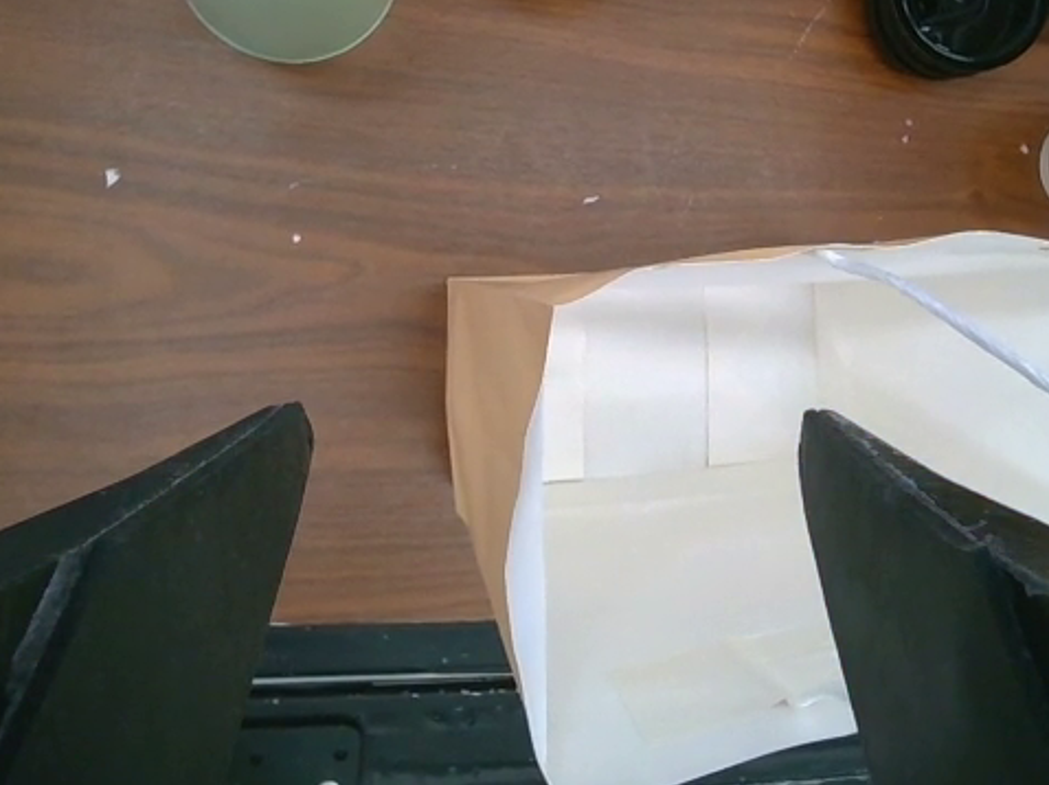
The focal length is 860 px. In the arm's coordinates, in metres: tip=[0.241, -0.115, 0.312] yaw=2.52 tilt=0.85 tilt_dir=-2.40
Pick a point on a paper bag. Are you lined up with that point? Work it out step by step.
Paper bag: pixel (567, 446)
Going straight down, the gripper lands at: (515, 397)
Offset right in the picture ~ 0.070 m
Offset up in the picture ~ -0.065 m
Picture right, in the arm's axes = (cos(yaw), sin(yaw)) = (cos(2.52), sin(2.52)) = (-0.813, 0.582)
Picture up, in the arm's axes = (-sin(yaw), cos(yaw)) = (-0.582, -0.813)
Move = offset right * picture right + offset up * picture up = 0.070 * (-0.813, 0.582) + (-0.065) * (-0.582, -0.813) = (-0.019, 0.094) m
New position = tip + move = (0.241, -0.115) + (-0.019, 0.094) = (0.222, -0.021) m
Distance to move = sqrt((-0.019)**2 + 0.094**2) = 0.096 m
Lined up (within 0.02 m)? 0.096 >= 0.02, so no
